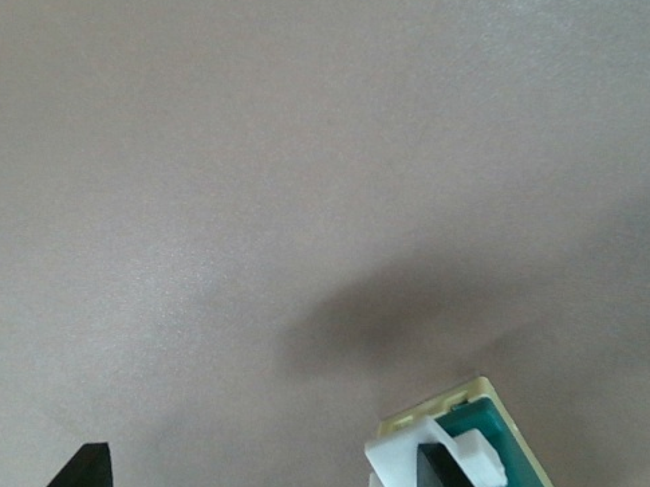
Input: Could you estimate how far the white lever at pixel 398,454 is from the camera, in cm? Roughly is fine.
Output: That's 15 centimeters.
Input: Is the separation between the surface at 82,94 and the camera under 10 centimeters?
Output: no
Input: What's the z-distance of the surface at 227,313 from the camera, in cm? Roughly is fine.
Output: I'd estimate 20 centimeters.
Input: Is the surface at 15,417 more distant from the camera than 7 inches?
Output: yes
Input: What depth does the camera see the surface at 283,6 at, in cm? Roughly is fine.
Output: The surface at 283,6 sits about 18 centimeters away.
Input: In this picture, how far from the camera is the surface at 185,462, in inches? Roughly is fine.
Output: Roughly 9 inches.
